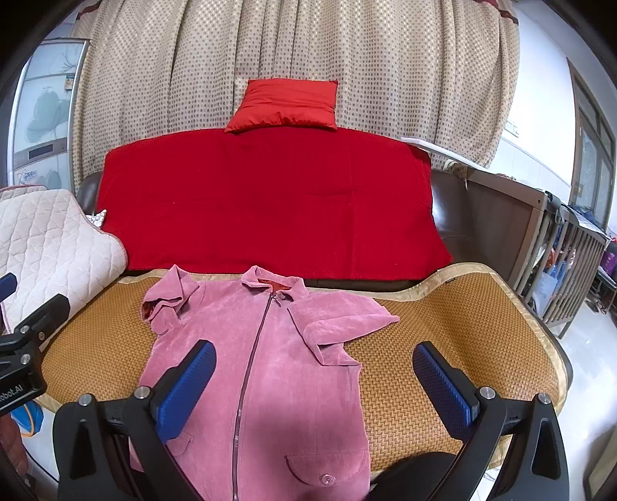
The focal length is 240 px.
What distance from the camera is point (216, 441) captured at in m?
0.26

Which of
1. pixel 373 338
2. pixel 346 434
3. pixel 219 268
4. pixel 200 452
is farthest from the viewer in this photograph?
pixel 219 268

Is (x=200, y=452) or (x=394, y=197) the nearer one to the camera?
(x=200, y=452)

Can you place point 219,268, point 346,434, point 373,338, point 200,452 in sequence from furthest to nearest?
point 219,268, point 373,338, point 346,434, point 200,452

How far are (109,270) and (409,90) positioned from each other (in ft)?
4.44

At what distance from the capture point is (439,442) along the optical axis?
0.28 m

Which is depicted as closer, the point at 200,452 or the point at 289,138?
the point at 200,452

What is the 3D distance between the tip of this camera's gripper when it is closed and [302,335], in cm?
34.2

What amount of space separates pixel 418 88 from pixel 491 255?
0.78 metres

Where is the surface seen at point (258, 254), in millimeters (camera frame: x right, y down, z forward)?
(-155, -49, 686)

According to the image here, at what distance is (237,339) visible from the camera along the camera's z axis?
429 mm

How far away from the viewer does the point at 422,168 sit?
0.74m

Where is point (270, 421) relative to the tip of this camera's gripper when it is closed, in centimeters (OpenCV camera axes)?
(-6.3, 19.1, 17.7)

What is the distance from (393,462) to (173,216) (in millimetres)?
860

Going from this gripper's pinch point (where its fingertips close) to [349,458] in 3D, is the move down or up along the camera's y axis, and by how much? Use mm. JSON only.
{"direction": "down", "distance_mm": 233}

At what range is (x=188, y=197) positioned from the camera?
0.69 metres

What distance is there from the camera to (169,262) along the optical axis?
2.168 ft

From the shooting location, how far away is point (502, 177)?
0.61 m

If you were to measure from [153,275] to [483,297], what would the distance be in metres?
0.94

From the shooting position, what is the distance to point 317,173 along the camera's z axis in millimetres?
702

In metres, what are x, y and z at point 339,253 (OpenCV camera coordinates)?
(0.081, -0.050, 0.690)

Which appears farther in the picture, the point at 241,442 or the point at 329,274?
the point at 329,274

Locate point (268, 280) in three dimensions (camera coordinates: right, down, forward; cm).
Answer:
(-11.7, 2.5, 64.1)

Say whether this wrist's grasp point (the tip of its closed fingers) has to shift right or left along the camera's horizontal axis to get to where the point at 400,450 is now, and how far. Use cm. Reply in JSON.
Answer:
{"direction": "right", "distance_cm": 13.7}

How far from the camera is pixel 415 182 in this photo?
2.392 ft

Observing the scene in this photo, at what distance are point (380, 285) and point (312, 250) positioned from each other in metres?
0.23

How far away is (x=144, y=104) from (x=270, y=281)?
1088 mm
